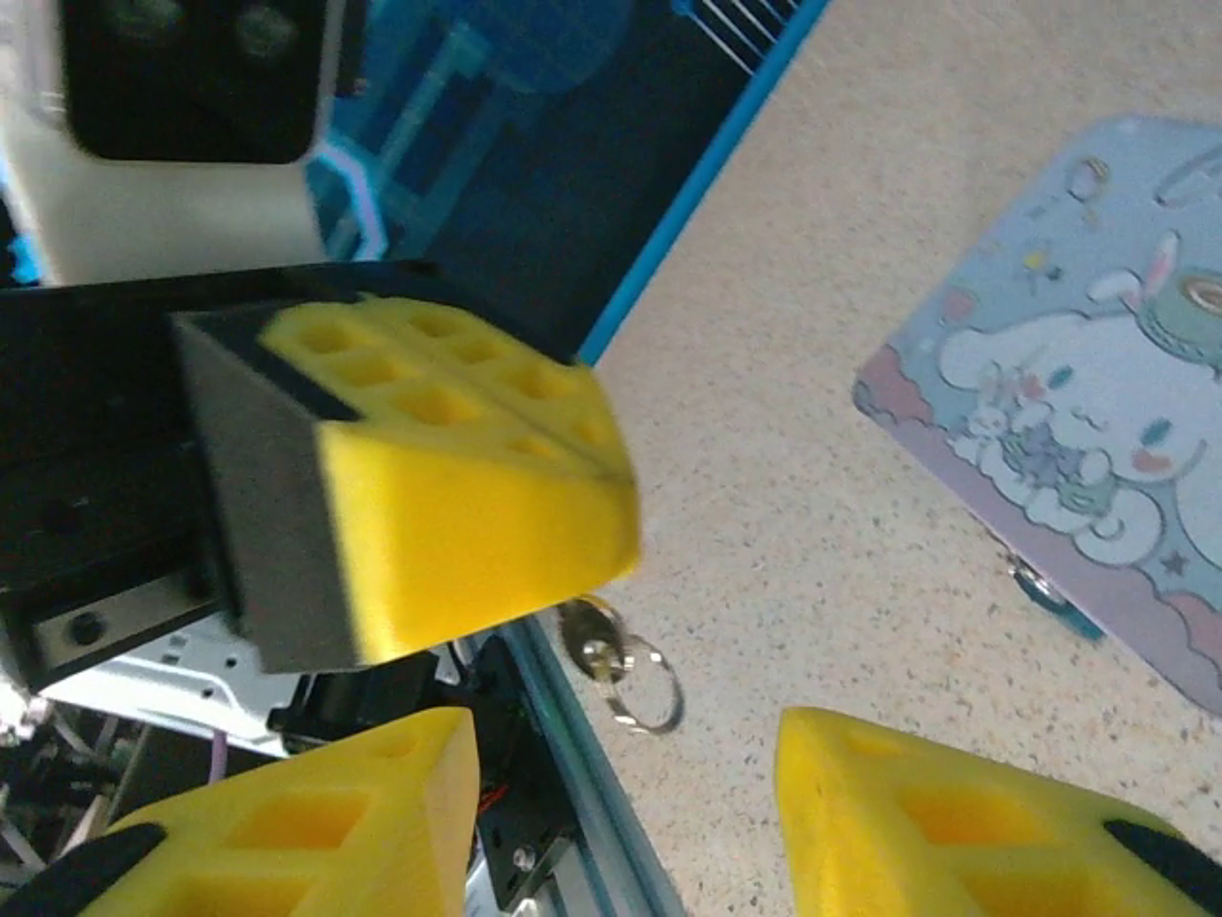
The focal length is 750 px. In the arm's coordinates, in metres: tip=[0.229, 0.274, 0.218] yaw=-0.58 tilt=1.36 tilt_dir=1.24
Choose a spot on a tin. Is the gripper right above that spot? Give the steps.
Tin: at (1070, 459)
Going straight down, the gripper lands: below the picture
Offset right in the picture: about 0.042 m
Offset up in the picture: about 0.108 m
Picture right, in the arm's axes = (cos(yaw), sin(yaw)) = (cos(-0.58), sin(-0.58)) = (0.836, -0.548)
Picture up, in the arm's axes = (-sin(yaw), cos(yaw)) = (0.548, 0.836)
Move = offset right * picture right + offset up * picture up = 0.042 * (0.836, -0.548) + 0.108 * (0.548, 0.836) = (0.094, 0.067) m
Target = tip + move = (0.229, 0.274) + (0.094, 0.067) = (0.323, 0.341) m
Distance to move = sqrt(0.094^2 + 0.067^2) = 0.115 m
Lined up (within 0.02 m)? 0.115 >= 0.02, so no
